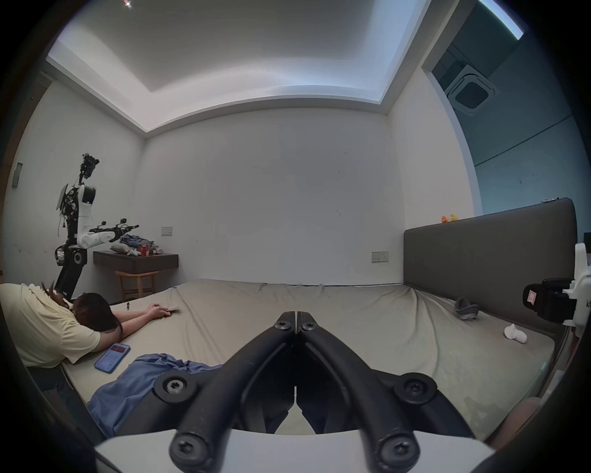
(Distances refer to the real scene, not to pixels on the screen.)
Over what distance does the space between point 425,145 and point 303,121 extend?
1.236 metres

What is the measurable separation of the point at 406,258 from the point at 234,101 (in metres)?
2.440

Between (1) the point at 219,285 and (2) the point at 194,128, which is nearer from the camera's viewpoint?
(1) the point at 219,285

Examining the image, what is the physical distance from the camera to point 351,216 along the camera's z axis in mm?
1529

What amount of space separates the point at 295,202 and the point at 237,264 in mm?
783

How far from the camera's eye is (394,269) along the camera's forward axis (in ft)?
4.842

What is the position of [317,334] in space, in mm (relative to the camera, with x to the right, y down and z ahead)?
(11, 50, 80)

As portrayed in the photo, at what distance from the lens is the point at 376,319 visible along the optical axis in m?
0.727

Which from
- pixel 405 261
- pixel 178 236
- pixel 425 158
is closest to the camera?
pixel 425 158

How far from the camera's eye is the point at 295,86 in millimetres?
1518

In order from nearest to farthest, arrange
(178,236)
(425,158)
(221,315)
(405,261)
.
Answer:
(221,315) < (425,158) < (405,261) < (178,236)

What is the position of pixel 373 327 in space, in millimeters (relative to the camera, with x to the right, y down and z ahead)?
(336, 393, 650)

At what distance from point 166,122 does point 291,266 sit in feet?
8.007

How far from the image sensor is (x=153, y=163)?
5.501 ft

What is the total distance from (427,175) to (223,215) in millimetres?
1847

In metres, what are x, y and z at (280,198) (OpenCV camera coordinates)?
(-0.143, -0.353, 1.570)

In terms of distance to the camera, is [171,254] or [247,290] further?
[171,254]

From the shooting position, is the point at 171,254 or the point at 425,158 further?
the point at 171,254

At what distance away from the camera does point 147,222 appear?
163.7 cm

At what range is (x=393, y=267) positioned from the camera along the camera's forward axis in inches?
58.17

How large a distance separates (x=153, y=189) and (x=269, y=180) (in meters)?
1.518

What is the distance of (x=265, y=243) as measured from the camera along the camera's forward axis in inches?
61.20

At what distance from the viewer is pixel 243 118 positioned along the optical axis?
5.429ft
